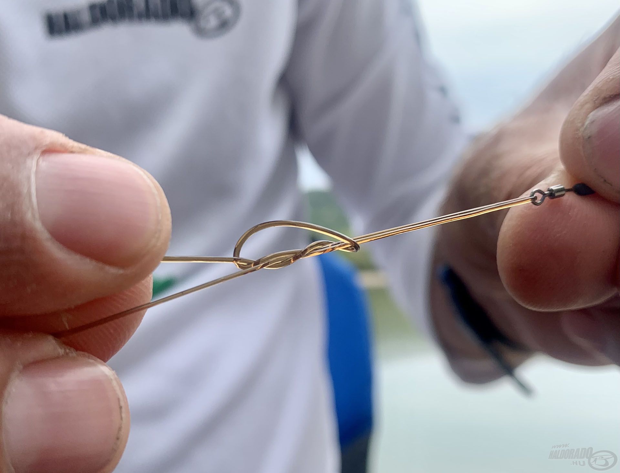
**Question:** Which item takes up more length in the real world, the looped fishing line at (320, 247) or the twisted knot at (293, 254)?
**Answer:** the looped fishing line

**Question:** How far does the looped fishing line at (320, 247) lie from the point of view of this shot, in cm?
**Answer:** 8 cm

